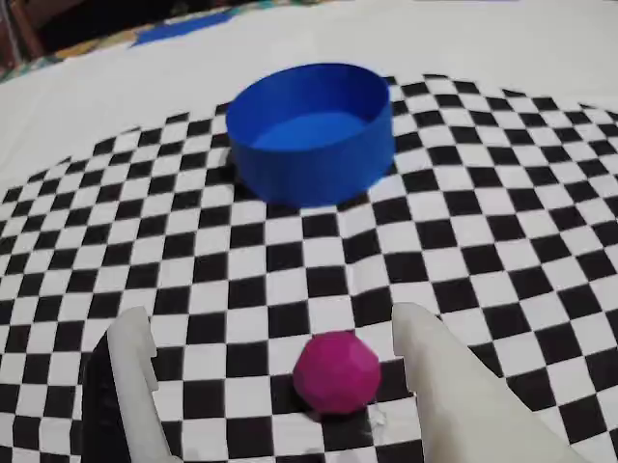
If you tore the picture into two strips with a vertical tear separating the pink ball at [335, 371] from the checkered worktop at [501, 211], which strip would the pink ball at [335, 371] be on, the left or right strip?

left

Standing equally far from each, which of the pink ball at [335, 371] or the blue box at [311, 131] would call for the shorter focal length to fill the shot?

the blue box

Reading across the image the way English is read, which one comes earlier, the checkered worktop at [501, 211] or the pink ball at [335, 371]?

the pink ball

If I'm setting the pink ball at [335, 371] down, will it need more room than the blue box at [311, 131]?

no

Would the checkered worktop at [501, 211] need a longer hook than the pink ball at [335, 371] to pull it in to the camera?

yes

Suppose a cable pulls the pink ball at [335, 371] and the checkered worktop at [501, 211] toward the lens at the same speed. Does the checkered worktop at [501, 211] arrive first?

no

